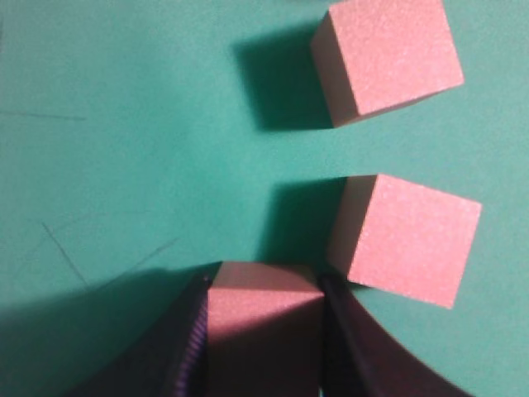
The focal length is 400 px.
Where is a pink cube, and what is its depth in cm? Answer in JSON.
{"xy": [265, 308], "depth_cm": 10.5}
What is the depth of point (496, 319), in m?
0.143
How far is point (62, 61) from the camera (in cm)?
13.1
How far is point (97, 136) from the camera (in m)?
0.132
